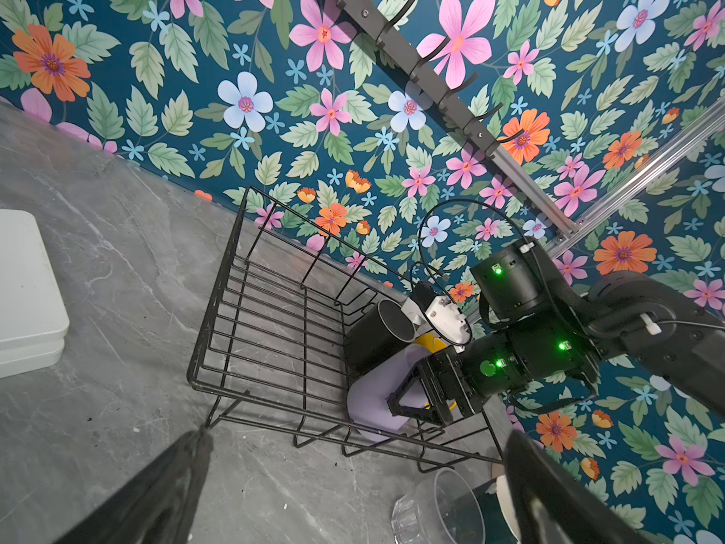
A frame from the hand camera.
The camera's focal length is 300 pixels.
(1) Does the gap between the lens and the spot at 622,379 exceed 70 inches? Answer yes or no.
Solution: no
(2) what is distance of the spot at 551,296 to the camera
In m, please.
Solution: It's 0.283 metres away.
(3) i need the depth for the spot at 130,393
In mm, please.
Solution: It's roughly 305 millimetres from the lens.
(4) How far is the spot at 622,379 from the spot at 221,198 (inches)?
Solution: I get 37.5 inches.
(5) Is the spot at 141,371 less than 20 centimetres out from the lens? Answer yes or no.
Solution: no
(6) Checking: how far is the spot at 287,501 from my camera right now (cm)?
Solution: It's about 33.4 centimetres away.
